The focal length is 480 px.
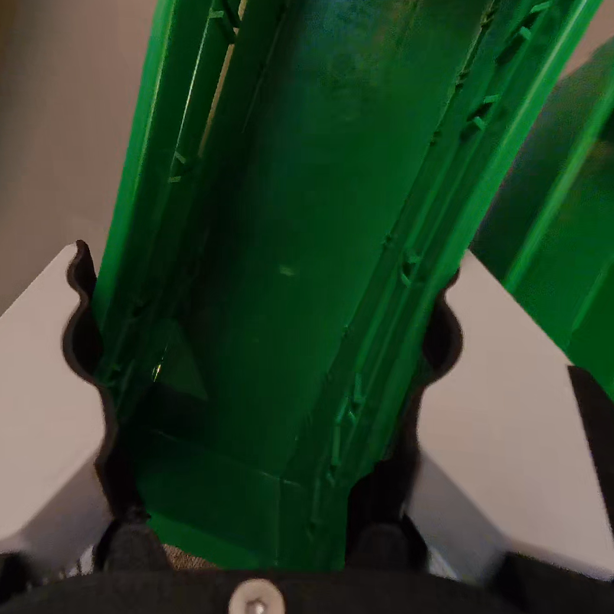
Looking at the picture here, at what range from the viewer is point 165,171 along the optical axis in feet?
0.431

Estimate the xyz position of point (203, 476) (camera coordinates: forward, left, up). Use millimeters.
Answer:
(218, 49, -77)

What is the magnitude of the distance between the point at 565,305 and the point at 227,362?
0.219 meters

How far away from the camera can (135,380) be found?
0.620 ft

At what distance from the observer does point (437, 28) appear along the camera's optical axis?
0.605 feet

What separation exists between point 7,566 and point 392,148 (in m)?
0.183

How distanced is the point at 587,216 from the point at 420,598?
0.994ft

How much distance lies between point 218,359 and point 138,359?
5.1 cm

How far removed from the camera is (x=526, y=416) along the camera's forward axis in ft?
0.267

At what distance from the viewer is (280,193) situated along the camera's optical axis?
20.2cm

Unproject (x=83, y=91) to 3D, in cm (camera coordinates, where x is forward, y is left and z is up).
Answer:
(29.5, 15.0, 14.3)

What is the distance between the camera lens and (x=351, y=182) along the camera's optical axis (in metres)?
0.199

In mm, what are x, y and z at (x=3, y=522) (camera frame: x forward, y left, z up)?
(59, 39, -27)

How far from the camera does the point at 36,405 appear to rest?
7.4 centimetres

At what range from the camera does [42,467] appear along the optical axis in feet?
0.215

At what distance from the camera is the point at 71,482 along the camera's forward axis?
64 millimetres
